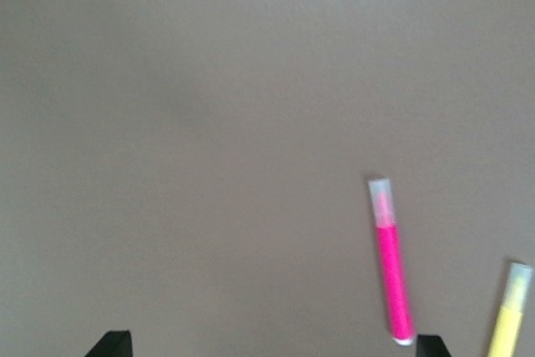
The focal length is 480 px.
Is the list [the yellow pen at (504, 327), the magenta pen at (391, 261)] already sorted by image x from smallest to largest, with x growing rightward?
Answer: No.
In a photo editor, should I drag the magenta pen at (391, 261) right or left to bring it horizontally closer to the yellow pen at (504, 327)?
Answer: Right.
